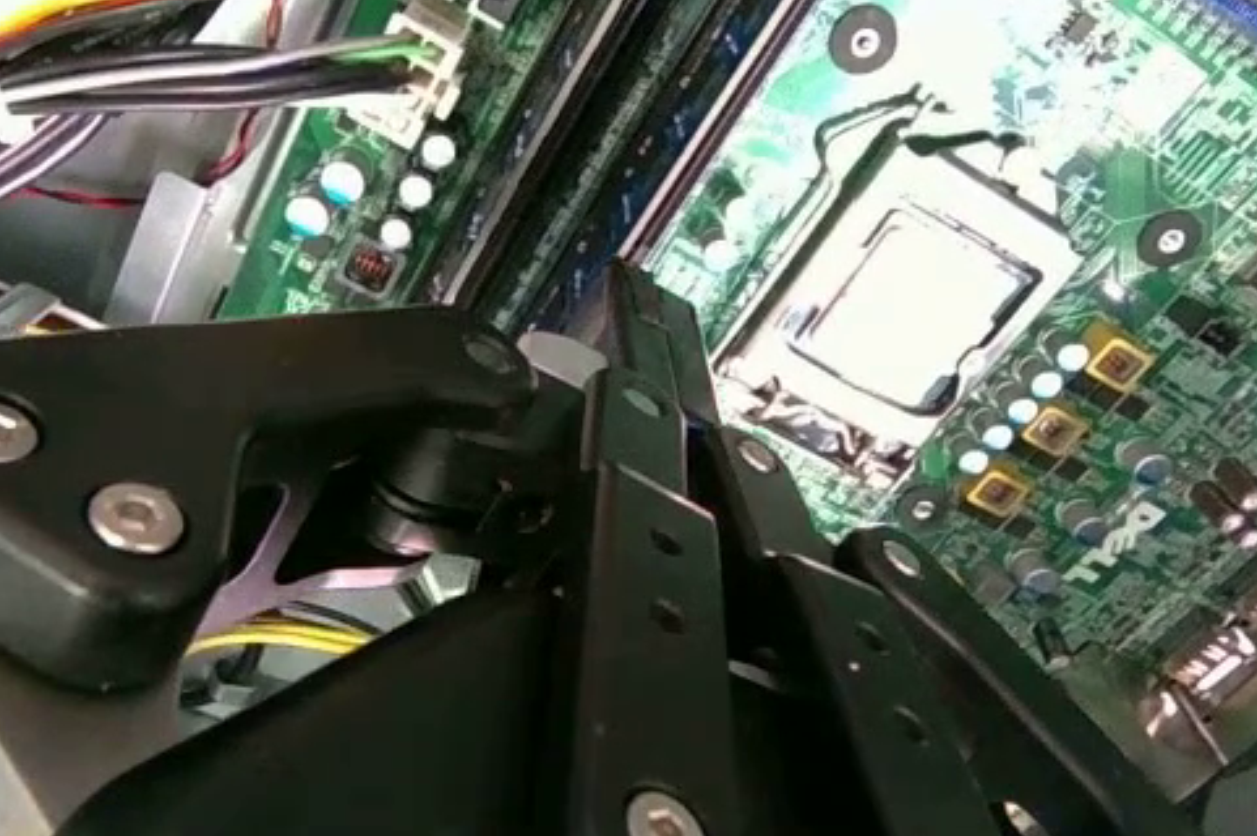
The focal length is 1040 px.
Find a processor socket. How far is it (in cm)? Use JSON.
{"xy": [921, 270], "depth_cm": 19.9}
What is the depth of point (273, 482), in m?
0.09
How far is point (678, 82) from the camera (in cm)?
17.8
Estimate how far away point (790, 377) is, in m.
0.21
